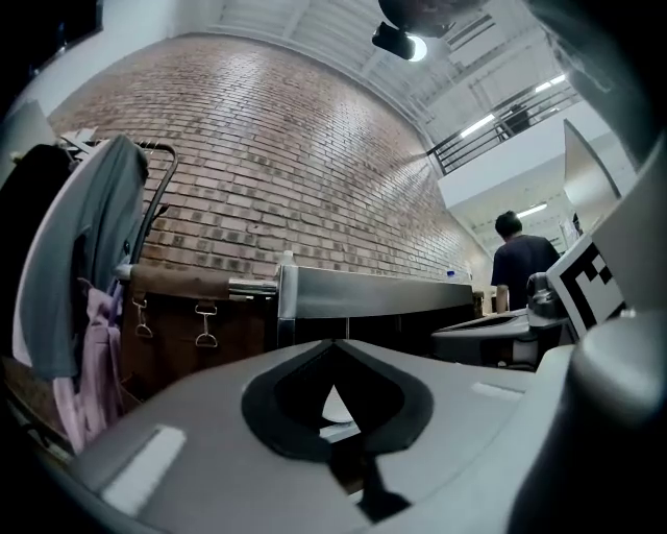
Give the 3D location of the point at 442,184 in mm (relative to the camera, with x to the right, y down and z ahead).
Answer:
(1956, -1446, 2314)

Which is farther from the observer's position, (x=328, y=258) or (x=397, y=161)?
(x=397, y=161)

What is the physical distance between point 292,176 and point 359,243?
56.2 centimetres

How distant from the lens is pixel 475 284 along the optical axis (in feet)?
7.762

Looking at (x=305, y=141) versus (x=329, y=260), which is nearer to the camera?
(x=329, y=260)

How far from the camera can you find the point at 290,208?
0.773m

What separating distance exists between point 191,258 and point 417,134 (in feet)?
15.562

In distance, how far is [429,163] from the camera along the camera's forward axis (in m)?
2.516

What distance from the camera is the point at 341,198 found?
978 millimetres

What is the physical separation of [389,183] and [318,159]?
76.2 centimetres

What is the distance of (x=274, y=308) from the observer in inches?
8.57

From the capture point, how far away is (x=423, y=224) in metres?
1.538

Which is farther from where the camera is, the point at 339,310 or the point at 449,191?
the point at 449,191

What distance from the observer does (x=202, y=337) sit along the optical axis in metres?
0.168

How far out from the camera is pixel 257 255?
0.643m

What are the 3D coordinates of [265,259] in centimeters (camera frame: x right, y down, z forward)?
(-29.8, -2.3, 65.6)

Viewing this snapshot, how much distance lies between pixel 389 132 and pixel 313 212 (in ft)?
7.009
